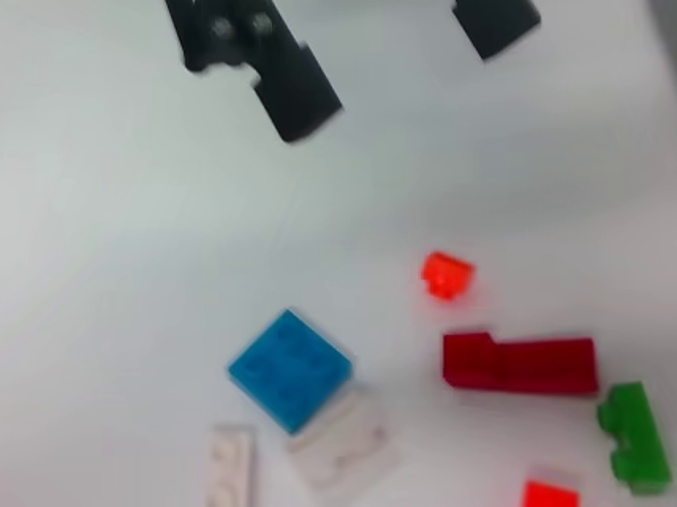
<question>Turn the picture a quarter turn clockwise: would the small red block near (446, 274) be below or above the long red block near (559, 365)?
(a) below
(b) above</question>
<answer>(b) above</answer>
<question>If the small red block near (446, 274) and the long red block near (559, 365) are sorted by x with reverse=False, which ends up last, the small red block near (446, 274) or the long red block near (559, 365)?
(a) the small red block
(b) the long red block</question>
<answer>(b) the long red block</answer>
